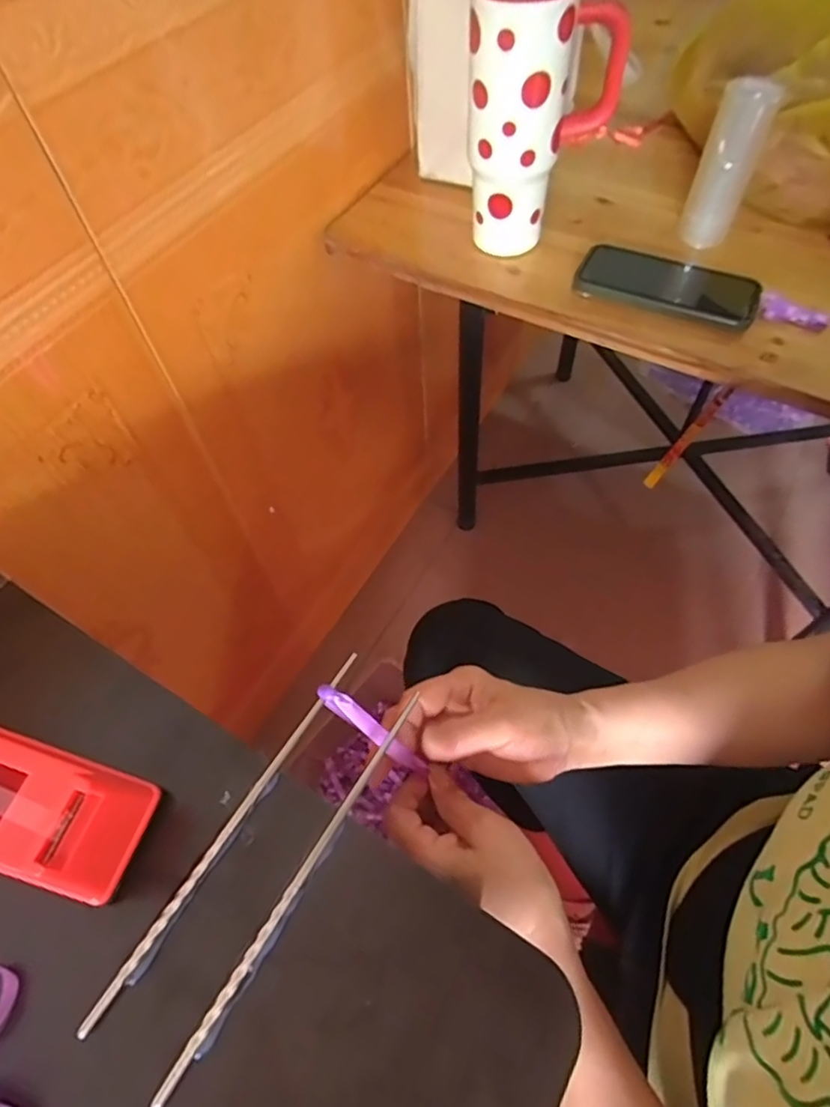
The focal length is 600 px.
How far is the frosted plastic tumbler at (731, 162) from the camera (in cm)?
55.2
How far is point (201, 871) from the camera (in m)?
0.328
